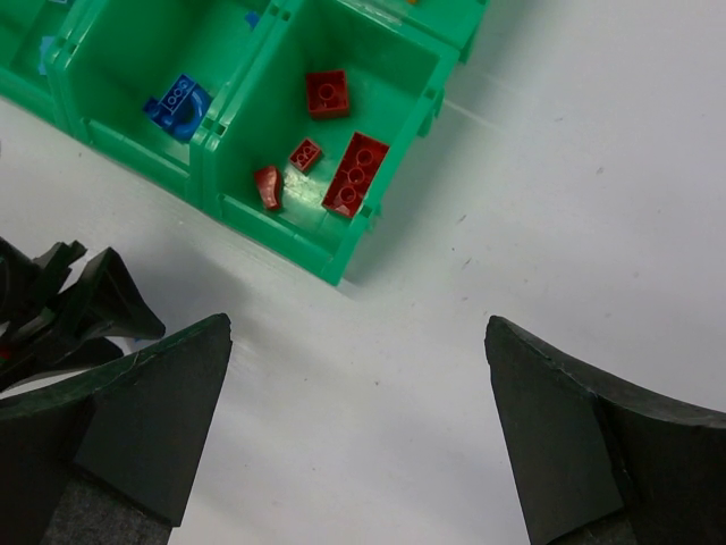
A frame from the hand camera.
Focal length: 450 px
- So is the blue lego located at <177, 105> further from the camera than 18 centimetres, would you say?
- yes
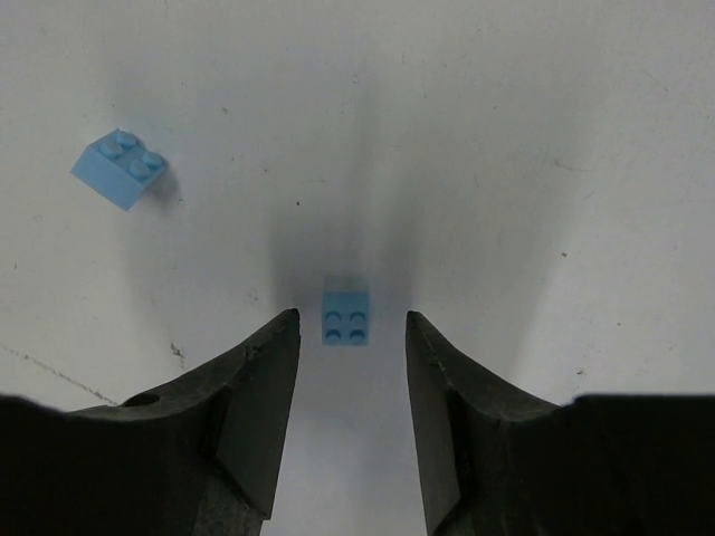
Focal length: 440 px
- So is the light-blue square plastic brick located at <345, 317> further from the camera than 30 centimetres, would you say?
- no
